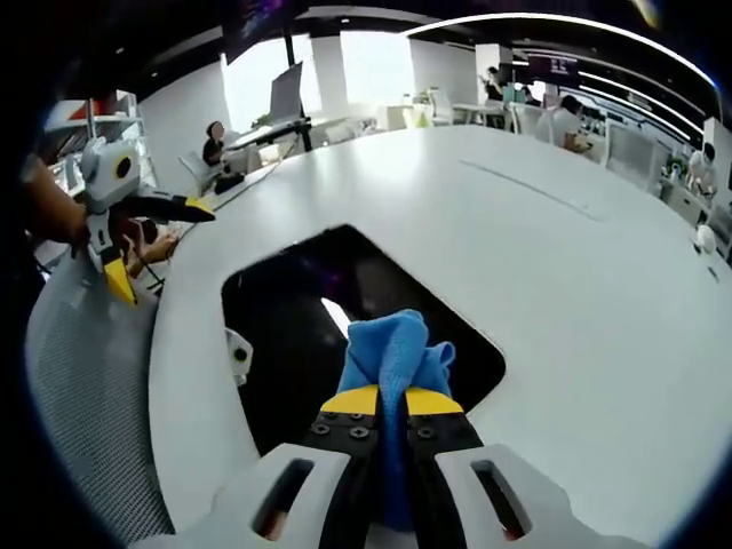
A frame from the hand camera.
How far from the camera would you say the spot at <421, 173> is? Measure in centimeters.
38.9 cm
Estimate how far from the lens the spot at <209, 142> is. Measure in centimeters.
216.0 cm
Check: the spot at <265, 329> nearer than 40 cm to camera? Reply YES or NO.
YES
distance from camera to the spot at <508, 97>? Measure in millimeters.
2557 mm
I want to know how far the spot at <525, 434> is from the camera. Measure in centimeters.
9.9 cm
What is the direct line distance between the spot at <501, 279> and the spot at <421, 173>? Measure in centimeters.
27.6 cm
